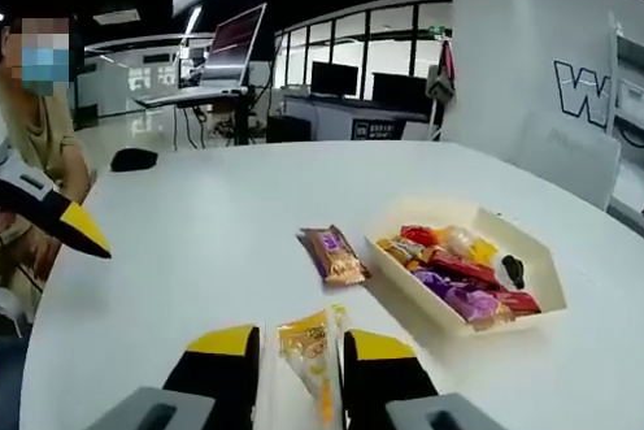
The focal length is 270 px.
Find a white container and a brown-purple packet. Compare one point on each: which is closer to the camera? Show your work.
White container: pixel (430, 212), depth ≈ 29.6 cm
Brown-purple packet: pixel (340, 266), depth ≈ 21.8 cm
Compare the depths: 21.8 < 29.6
Closer: brown-purple packet
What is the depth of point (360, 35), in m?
3.650
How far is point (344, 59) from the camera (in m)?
4.059
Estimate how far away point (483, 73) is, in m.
1.766
